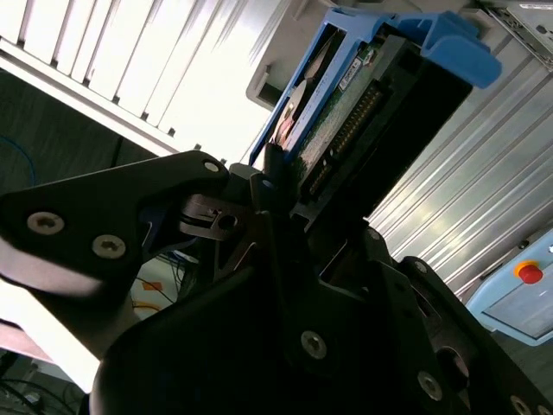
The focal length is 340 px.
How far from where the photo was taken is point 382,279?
0.096 metres

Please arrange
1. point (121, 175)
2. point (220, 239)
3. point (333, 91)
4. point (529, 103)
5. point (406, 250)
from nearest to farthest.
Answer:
point (121, 175)
point (220, 239)
point (333, 91)
point (529, 103)
point (406, 250)

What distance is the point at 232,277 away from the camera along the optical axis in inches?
3.22

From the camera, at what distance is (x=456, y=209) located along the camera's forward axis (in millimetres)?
520

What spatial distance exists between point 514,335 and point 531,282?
0.167 meters

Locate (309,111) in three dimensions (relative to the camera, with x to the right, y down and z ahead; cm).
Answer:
(1.5, -4.2, 15.5)

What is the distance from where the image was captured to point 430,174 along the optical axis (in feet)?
1.608

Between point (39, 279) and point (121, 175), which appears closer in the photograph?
point (39, 279)

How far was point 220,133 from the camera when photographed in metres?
0.464

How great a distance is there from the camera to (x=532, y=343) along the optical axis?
24.97 inches

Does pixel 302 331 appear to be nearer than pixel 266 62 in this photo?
Yes

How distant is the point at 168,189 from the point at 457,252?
0.578 m

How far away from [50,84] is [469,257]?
67.0cm

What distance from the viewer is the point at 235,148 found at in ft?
1.558

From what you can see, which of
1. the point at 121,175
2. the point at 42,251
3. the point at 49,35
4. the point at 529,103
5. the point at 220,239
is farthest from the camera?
the point at 529,103

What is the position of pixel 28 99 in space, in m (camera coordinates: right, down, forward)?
(-0.910, -0.389, 1.246)

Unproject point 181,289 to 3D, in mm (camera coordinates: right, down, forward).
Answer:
(-387, 344, 1405)

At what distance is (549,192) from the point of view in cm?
50.2

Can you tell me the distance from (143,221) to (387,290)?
0.068m

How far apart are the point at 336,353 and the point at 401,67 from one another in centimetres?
8.3

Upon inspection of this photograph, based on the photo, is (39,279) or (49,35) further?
(49,35)

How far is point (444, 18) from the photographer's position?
0.097 metres

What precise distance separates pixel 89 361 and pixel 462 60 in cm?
11.4
